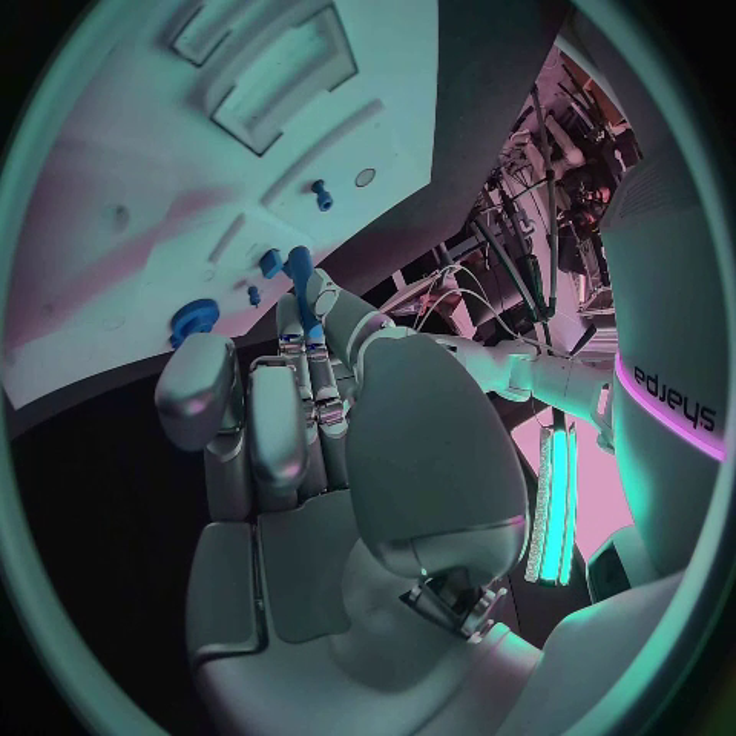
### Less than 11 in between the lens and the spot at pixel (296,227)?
Yep

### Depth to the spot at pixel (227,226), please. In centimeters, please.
Its depth is about 13.0 cm.

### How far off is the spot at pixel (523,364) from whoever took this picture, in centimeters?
Depth: 38.2 cm.

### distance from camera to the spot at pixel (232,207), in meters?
0.118 m from the camera.

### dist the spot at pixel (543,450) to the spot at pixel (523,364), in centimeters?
29.2 cm or so.

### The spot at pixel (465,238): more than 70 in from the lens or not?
Nope

